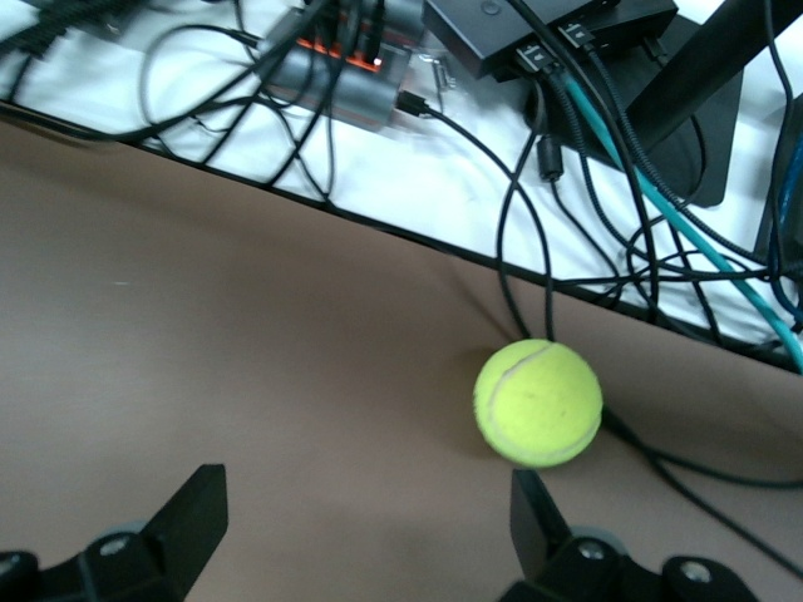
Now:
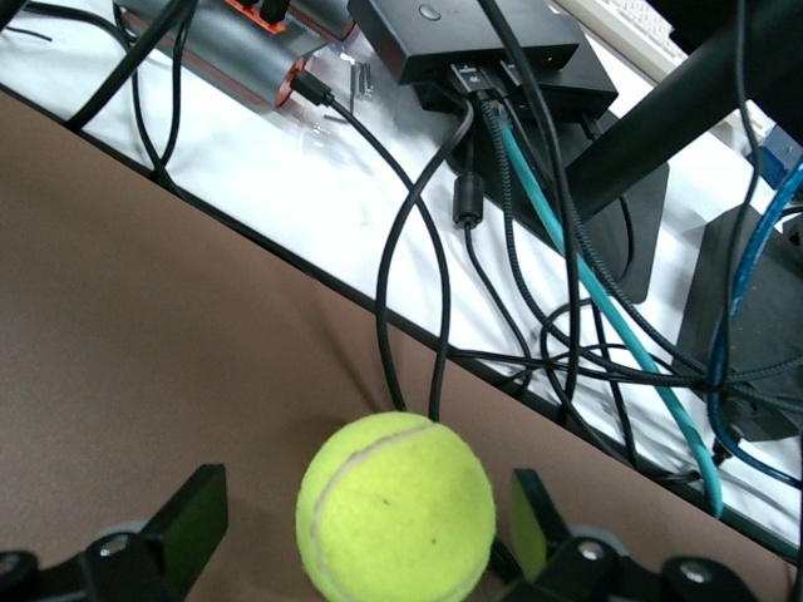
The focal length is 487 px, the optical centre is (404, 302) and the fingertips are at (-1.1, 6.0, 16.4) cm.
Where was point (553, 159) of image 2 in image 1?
[615, 106]
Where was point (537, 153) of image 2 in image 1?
[601, 98]
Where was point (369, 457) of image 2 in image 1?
[516, 371]
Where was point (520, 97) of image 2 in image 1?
[580, 53]
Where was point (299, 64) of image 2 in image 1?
[399, 89]
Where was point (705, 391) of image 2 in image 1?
[769, 280]
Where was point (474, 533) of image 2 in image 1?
[588, 406]
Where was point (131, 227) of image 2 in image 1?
[325, 249]
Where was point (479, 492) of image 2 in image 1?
[589, 382]
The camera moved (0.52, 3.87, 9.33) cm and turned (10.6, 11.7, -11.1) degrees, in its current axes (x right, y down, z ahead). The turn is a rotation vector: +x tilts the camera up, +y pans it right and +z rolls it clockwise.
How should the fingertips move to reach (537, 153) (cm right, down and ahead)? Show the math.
Match in image 1: (601, 98)
Lens distortion: small
With the camera's turn undone = (601, 98) rotated by (-10.6, -11.7, 11.1) degrees = (509, 234)
Disparity in y = 234 - 153 = 81 px
Pixels from centre = 234 - 302 = -68 px
Depth = (focal length * move down - pixels from centre * move ahead) / disparity = (487 * 3.87 - (-68) * 9.33) / 81 = (1884.69 - (-634.44)) / 81 = 2519.13 / 81 = 31.1 cm
Right of the camera = (x - centre x) * depth / focal length = (537 - 404) * 31.1 / 487 = 8.5 cm
Down from the camera = (y - centre y) * depth / focal length = (153 - 302) * 31.1 / 487 = -9.5 cm
Offset = (right, down, depth) - fingertips = (8.5, -9.5, 31.1) - (-1.1, 6.0, 16.4) = (9.6, -15.5, 14.7) cm
If I closed now, would that point be between the fingertips? no
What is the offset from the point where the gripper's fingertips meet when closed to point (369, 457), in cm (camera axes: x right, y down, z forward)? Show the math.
Match in image 1: (516, 371)
Lens distortion: small
With the camera's turn undone = (516, 371) rotated by (-10.6, -11.7, 11.1) degrees = (393, 475)
Disparity in x = 393 - 369 = 24 px
Pixels from centre = 393 - 404 = -11 px
Depth = (focal length * move right - pixels from centre * move ahead) / disparity = (487 * 0.52 - (-11) * 9.33) / 24 = (253.24 - (-102.63)) / 24 = 355.87 / 24 = 14.8 cm
Right of the camera = (x - centre x) * depth / focal length = (369 - 404) * 14.8 / 487 = -1.1 cm
Down from the camera = (y - centre y) * depth / focal length = (457 - 302) * 14.8 / 487 = 4.7 cm
Offset = (right, down, depth) - fingertips = (-1.1, 4.7, 14.8) - (-1.1, 6.0, 16.4) = (0.0, -1.3, -1.6) cm
If I closed now, would that point be between the fingertips? maybe
